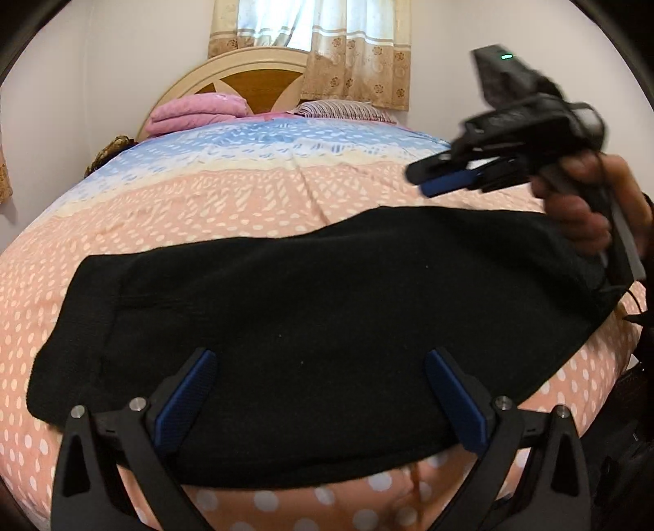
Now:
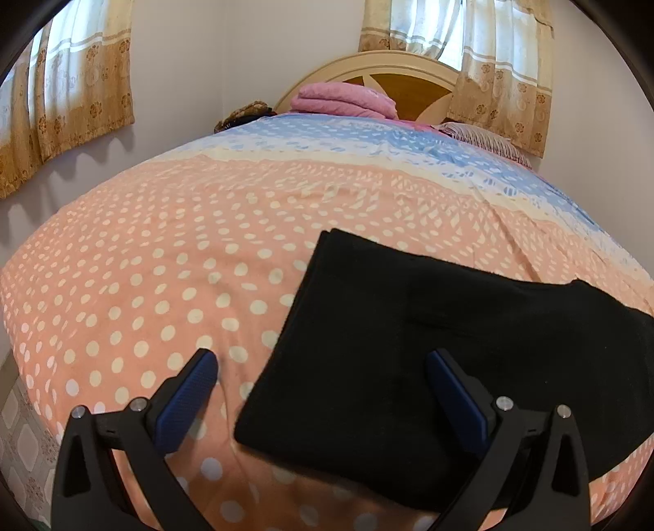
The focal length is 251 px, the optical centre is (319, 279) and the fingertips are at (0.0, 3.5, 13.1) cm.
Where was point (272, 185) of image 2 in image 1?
[91, 228]
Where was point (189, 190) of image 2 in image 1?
[40, 255]
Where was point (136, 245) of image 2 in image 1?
[8, 314]
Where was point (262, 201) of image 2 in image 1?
[79, 246]
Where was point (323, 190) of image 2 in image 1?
[125, 218]
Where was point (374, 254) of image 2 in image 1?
[108, 265]
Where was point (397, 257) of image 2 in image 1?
[123, 260]
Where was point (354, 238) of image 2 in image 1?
[98, 257]
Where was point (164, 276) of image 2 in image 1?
[20, 331]
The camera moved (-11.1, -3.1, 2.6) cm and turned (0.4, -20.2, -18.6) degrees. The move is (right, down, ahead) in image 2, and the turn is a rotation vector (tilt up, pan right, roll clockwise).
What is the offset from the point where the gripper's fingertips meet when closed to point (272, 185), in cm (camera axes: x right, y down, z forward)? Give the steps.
Match in image 1: (91, 228)
Lens distortion: too large to triangulate
Depth by eye: about 27.2 cm
Right of the camera: about -5.5 cm
Down from the camera: about -10.9 cm
From the fingertips = (right, down, depth) - fingertips = (-5.5, -10.9, 27.2) - (0.0, 3.5, 13.1) = (-5.5, -14.4, 14.1) cm
Between the fingers? no
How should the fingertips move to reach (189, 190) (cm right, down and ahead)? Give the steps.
Match in image 1: (40, 255)
Lens distortion: too large to triangulate
Depth by eye: about 26.0 cm
Right of the camera: about -15.6 cm
Down from the camera: about -10.7 cm
From the fingertips = (right, down, depth) - fingertips = (-15.6, -10.7, 26.0) - (0.0, 3.5, 13.1) = (-15.6, -14.2, 12.9) cm
Between the fingers? no
